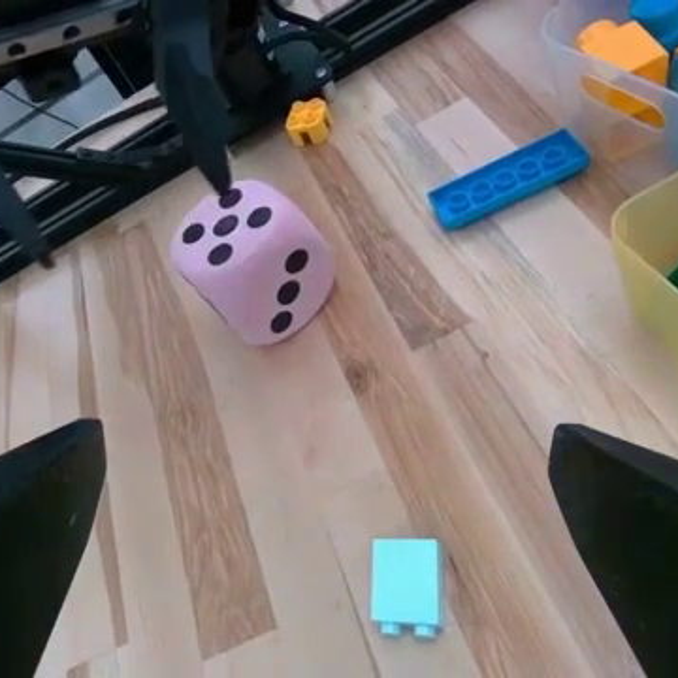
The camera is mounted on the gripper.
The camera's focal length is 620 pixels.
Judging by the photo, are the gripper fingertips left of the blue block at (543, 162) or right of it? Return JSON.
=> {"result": "left"}
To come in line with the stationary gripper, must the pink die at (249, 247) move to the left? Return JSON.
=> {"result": false}
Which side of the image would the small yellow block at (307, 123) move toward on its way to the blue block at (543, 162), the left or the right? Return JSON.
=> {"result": "right"}
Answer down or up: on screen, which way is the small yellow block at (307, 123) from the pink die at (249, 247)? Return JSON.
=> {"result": "up"}
